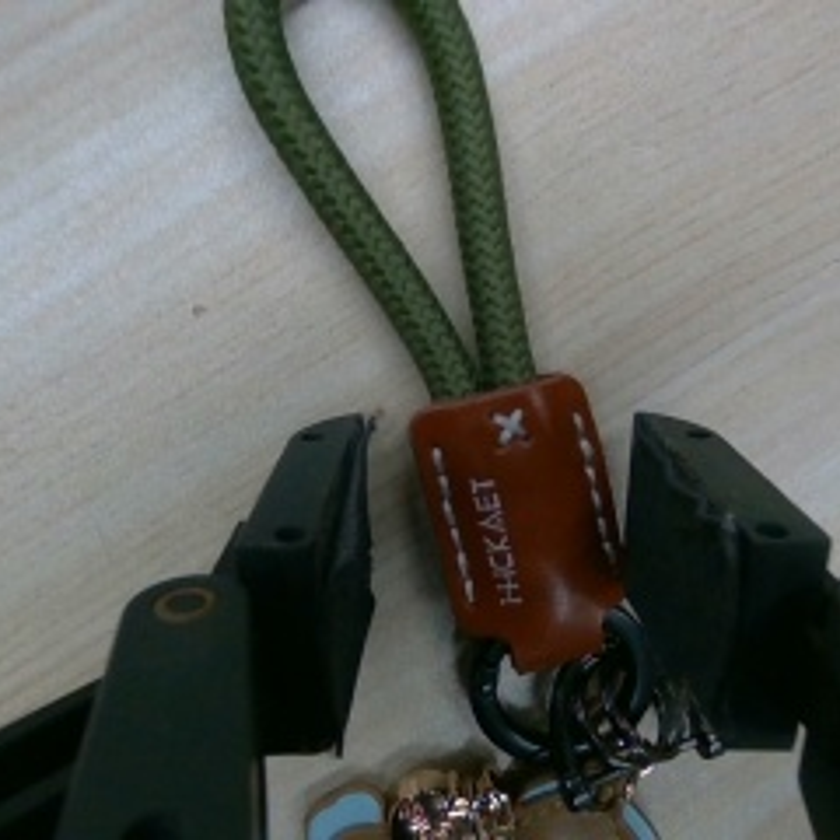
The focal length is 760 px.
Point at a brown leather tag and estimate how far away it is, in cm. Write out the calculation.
Location: (509, 460)
Edge pixels: (493, 393), (561, 664)
Apparent size = √((561 - 493)² + (664 - 393)²) = 279 px
Real size ≈ 3.9 cm
Depth = focal length · real size / apparent size = 760 · 3.9 / 279 = 10.6 cm
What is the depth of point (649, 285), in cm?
11.1
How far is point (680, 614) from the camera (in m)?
0.078
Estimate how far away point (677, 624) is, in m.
0.080
